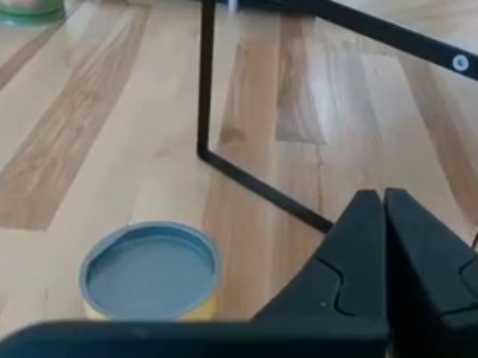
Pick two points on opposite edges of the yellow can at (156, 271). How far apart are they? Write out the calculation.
Real size ≈ 6.4 cm
Edge pixels: (81, 271), (219, 271)
Size in the image = 219 - 81 = 138 px
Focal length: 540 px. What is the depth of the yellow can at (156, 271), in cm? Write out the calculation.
Depth = focal length × real size / size in the image = 540 × 6.4 / 138 = 25.0 cm
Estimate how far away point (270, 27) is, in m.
0.612
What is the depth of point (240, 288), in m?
0.294
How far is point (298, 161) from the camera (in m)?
0.402
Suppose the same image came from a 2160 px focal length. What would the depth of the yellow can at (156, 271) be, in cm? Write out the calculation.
Depth = focal length × real size / size in the image = 2160 × 6.4 / 138 = 100.2 cm
